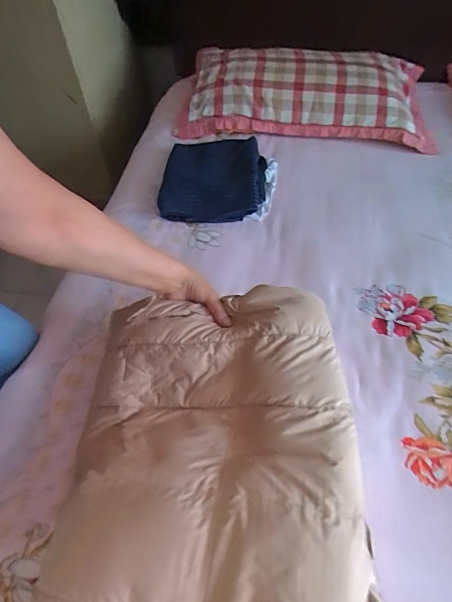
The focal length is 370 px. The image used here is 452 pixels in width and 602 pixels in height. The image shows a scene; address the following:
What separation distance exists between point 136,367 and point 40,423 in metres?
0.203

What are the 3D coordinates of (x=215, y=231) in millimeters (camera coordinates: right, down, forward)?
(-25, -164, 856)

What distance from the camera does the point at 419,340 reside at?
0.664m

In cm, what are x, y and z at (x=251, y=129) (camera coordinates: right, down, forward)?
(7.5, -50.3, 107.2)

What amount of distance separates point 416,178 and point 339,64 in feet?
1.300

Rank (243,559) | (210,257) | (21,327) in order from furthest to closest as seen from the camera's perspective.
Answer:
1. (210,257)
2. (21,327)
3. (243,559)

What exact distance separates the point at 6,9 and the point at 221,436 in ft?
4.552

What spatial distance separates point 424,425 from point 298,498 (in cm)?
28.7

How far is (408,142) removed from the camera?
0.994 metres

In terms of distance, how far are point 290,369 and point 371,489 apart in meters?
0.221

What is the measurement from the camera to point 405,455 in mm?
551

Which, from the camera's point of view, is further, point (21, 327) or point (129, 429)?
point (21, 327)

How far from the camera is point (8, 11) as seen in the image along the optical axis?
3.610ft

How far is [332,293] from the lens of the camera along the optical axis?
74.3 cm

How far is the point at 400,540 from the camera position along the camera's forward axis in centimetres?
48.7

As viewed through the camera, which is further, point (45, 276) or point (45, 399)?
point (45, 276)

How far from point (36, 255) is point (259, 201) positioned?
2.010 ft

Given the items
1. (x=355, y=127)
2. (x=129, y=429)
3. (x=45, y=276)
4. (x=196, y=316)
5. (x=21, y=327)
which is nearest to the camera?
(x=129, y=429)

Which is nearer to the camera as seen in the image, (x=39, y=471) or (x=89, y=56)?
(x=39, y=471)

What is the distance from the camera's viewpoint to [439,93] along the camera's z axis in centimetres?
112.2

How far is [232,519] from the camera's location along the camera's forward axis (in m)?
0.404

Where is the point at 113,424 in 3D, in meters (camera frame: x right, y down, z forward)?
(-0.161, 0.175, 0.520)

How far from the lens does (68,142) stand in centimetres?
134.0
